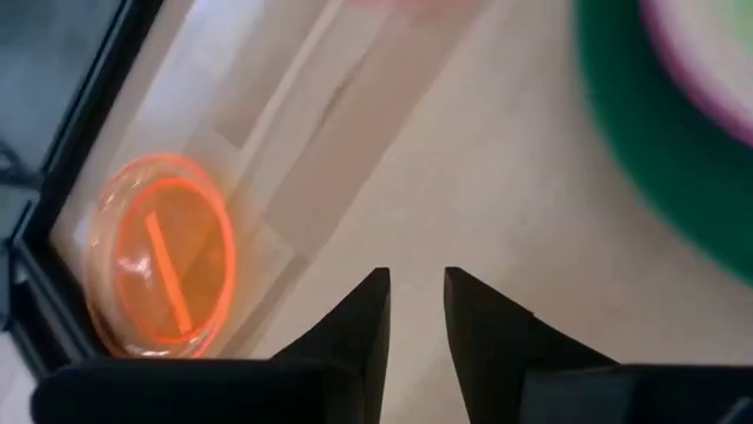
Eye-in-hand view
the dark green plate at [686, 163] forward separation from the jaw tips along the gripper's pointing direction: 0.07 m
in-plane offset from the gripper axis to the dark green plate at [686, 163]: right by 0.13 m and up by 0.02 m
